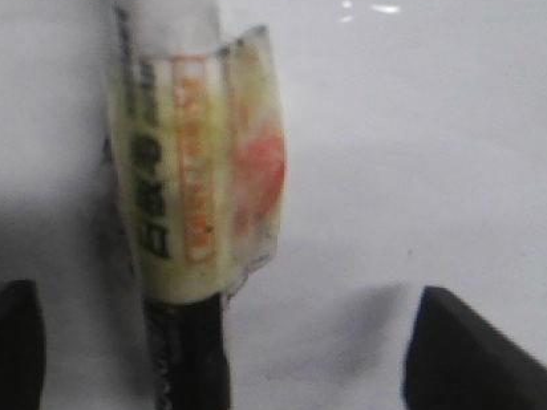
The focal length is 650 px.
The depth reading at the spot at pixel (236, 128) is 4.0 inches.
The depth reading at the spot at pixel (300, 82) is 4.7 inches.
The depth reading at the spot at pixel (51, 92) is 4.5 inches.
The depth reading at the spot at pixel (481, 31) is 4.7 inches.
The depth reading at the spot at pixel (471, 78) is 4.9 inches.
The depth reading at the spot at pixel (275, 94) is 4.5 inches.
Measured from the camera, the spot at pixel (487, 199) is 5.4 inches away.
